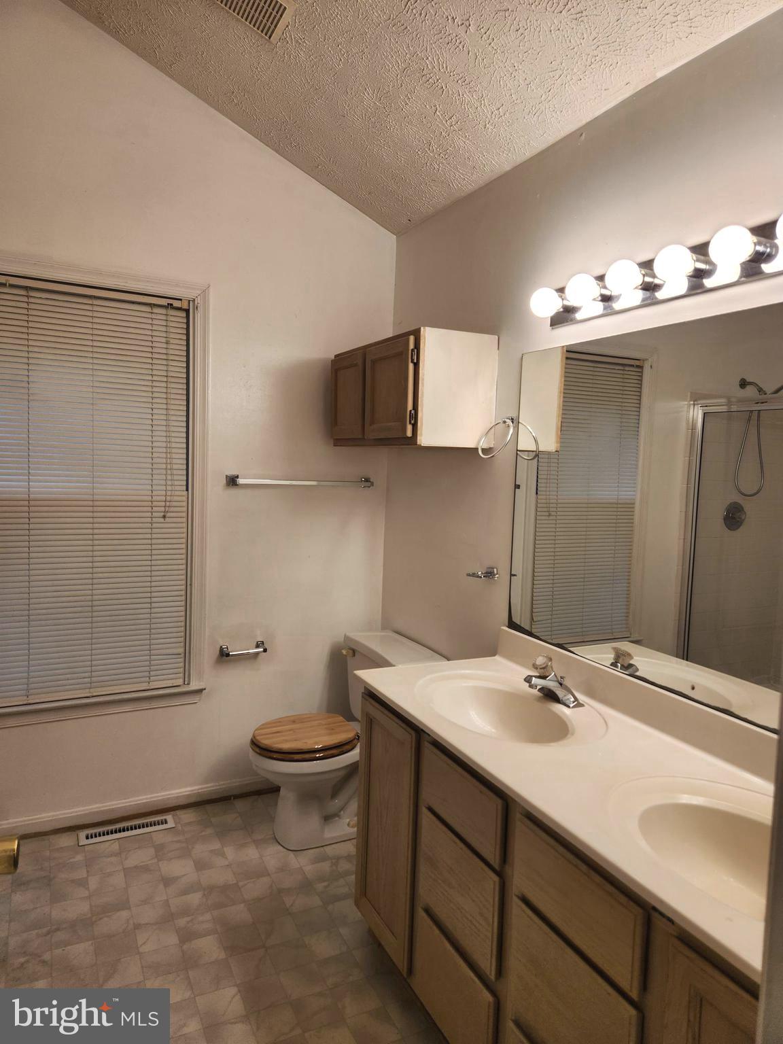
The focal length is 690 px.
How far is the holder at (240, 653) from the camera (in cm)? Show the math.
Edge pixels: (218, 654), (267, 647)
Actual span ≈ 20.6 cm
Span in the image = sqrt((267 - 218)^2 + (654 - 647)^2) = 49 px
Distance = focal length * actual span / span in the image = 690 * 20.6 / 49 = 290.1 cm
